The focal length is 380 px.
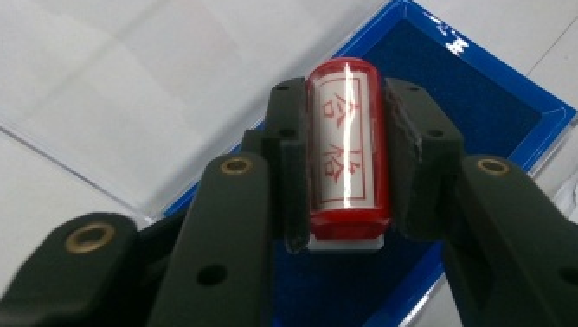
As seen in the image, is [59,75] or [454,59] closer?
[454,59]

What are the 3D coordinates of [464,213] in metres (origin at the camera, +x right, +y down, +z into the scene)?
(0.036, 0.010, 0.074)

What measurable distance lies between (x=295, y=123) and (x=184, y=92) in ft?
0.327

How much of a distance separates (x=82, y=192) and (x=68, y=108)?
44mm

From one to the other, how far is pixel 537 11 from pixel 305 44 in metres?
0.106

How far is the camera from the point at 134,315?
0.066 metres

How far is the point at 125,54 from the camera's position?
186mm

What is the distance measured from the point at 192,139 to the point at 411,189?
0.108 metres

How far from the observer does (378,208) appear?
97 mm

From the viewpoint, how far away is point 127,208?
0.161 metres

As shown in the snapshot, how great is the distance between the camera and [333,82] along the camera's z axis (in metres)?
0.107

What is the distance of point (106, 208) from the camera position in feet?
0.532

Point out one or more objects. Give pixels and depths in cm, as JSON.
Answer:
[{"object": "red stamp", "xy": [345, 151], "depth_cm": 10.0}]

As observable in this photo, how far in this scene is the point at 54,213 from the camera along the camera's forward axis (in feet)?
0.543

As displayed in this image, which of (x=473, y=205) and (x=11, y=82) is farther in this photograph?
(x=11, y=82)

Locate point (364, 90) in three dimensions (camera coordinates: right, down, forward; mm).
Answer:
(22, -21, 106)

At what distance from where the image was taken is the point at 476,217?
0.068m

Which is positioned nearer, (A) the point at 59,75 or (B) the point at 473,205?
(B) the point at 473,205
